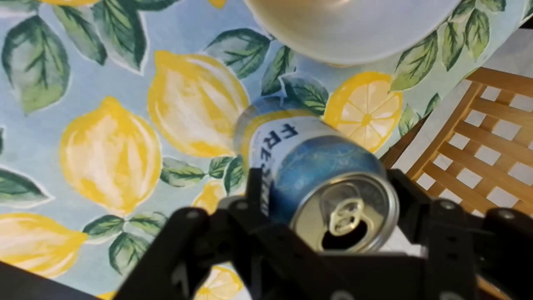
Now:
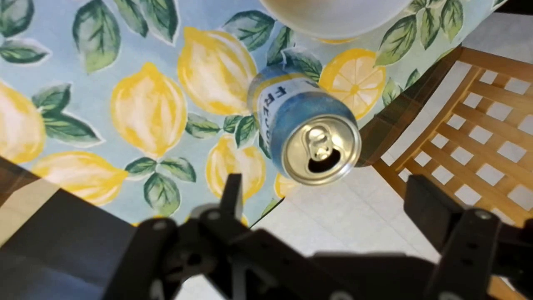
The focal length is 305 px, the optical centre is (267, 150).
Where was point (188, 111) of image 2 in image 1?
[164, 154]
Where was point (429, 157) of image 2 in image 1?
[433, 180]
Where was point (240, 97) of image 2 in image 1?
[229, 134]
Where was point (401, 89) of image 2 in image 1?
[420, 117]
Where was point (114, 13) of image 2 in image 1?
[60, 36]
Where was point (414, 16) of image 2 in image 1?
[435, 32]
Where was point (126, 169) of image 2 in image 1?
[84, 231]
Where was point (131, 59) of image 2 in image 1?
[85, 93]
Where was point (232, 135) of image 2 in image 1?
[220, 180]
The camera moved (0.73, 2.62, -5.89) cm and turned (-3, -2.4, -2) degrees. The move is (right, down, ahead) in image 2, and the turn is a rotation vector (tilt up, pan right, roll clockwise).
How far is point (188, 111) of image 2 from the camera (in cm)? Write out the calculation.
Same point in image 1: (164, 154)
Lens distortion: small
Corrected for the turn = (164, 154) rotated by (3, 2.4, 2) degrees = (178, 135)
Disparity in y = 135 - 111 = 24 px
Pixels from centre = 135 - 150 = -15 px
Depth = (focal length * move down - pixels from centre * move ahead) / disparity = (305 * 2.62 - (-15) * (-5.89)) / 24 = (799.1 - 88.35) / 24 = 710.75 / 24 = 29.6 cm
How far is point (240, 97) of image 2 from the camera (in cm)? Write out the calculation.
Same point in image 1: (229, 134)
Lens distortion: small
Corrected for the turn = (229, 134) rotated by (3, 2.4, 2) degrees = (243, 117)
Disparity in y = 117 - 97 = 20 px
Pixels from centre = 117 - 150 = -33 px
Depth = (focal length * move down - pixels from centre * move ahead) / disparity = (305 * 2.62 - (-33) * (-5.89)) / 20 = (799.1 - 194.37) / 20 = 604.73 / 20 = 30.2 cm
